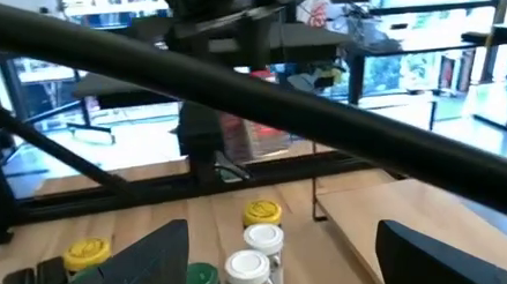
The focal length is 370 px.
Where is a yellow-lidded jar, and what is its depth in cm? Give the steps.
Pixel: (261, 209)
Edges: (244, 213), (281, 213)
Size in pixels = 281 - 244 = 37 px
Actual size ≈ 4.5 cm
Depth = focal length × actual size / size in pixels = 370 × 4.5 / 37 = 45.0 cm
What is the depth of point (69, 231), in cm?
63.8
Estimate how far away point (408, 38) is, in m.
2.682
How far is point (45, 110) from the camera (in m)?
3.377
